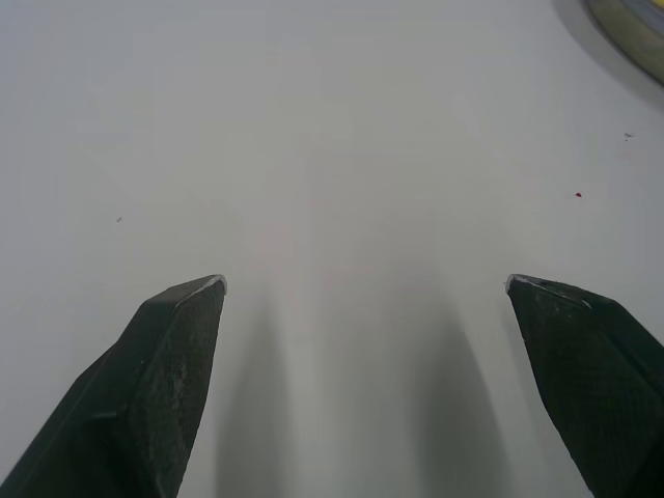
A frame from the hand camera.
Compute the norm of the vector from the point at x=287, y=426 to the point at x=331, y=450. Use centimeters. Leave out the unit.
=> 1.3
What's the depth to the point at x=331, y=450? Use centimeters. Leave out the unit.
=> 10.6
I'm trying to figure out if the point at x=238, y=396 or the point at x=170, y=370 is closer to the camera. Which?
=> point at x=170, y=370
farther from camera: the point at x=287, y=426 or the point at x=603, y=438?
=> point at x=287, y=426
